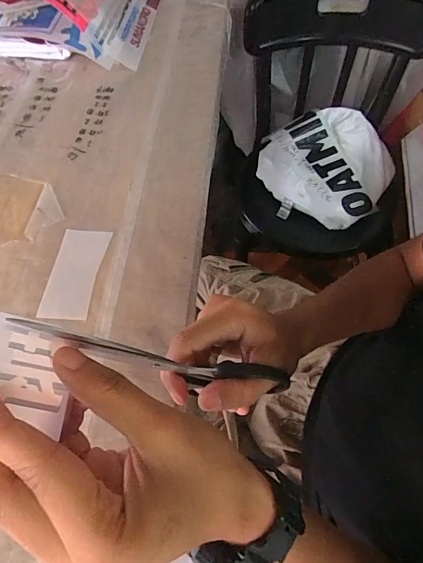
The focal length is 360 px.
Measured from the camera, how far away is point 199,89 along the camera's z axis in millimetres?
513

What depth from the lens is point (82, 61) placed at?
549mm

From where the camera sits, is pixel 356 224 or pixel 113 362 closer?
pixel 113 362

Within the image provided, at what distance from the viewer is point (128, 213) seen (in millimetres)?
412

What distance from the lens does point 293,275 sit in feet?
4.141

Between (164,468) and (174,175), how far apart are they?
1.172 feet

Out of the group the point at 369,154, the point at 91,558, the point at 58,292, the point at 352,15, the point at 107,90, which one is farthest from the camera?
the point at 369,154

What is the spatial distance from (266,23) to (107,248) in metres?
0.647

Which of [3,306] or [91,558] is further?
[3,306]

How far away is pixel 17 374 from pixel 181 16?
0.647 metres

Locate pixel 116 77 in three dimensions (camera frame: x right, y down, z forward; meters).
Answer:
(-0.141, -0.302, 0.527)

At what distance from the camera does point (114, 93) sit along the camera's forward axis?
51.4cm

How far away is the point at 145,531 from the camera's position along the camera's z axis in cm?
13.7

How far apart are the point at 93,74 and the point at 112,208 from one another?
255 mm

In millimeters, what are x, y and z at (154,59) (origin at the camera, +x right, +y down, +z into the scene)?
(-87, -340, 545)

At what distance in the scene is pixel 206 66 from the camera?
53.7cm

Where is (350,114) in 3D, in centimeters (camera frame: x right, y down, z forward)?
(34.1, -41.2, 87.5)

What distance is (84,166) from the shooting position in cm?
45.6

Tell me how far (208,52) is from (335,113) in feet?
1.477

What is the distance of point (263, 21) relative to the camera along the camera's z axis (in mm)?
731

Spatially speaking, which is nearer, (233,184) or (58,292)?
(58,292)

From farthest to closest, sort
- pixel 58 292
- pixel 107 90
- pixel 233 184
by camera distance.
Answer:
pixel 233 184 > pixel 107 90 > pixel 58 292

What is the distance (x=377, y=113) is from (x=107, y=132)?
2.434 ft
